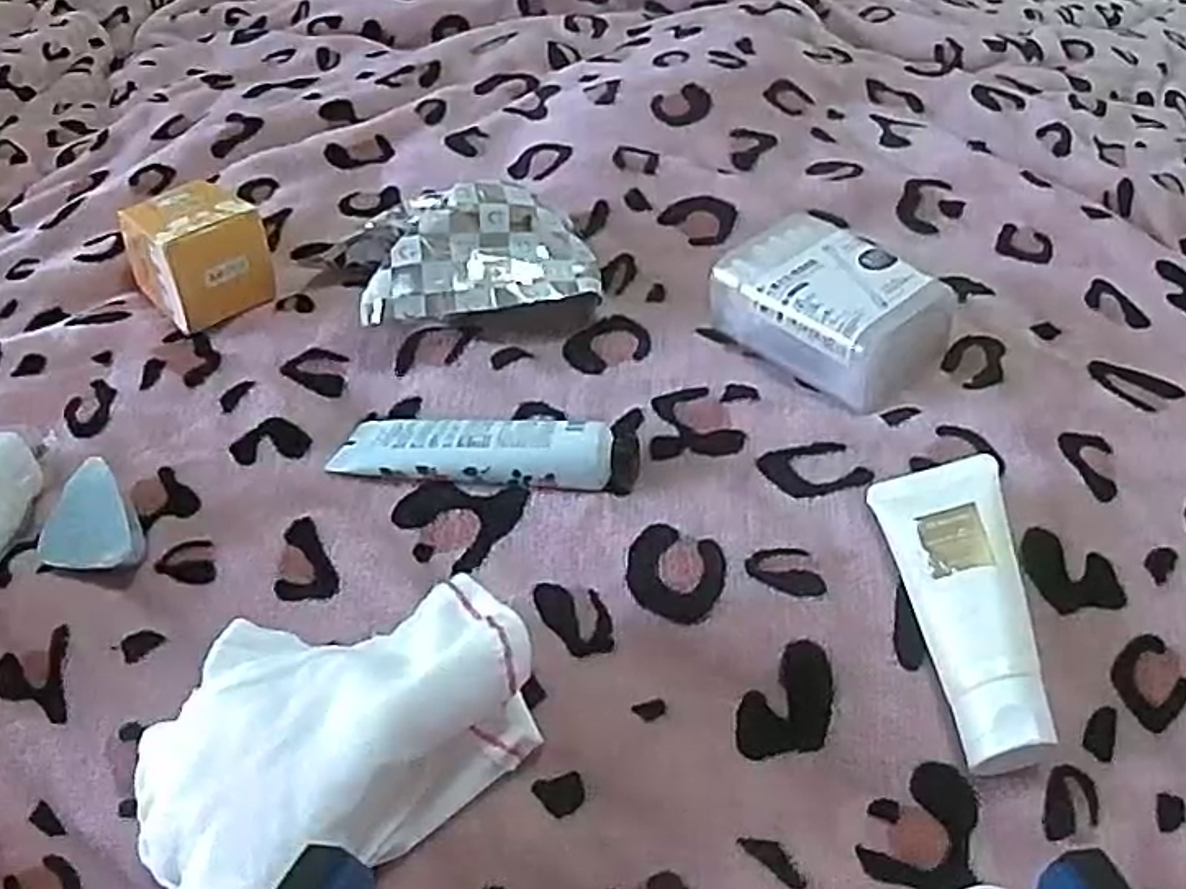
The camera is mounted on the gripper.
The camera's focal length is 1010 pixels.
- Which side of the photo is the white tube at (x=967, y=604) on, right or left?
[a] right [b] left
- [a]
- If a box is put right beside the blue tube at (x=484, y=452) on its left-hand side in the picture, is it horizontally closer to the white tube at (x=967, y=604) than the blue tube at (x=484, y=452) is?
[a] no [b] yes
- [a]
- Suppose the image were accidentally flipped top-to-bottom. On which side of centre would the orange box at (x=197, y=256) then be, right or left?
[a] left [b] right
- [a]
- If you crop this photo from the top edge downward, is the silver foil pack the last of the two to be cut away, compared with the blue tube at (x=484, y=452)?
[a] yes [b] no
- [b]
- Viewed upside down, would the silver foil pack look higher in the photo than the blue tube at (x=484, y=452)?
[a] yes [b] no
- [b]
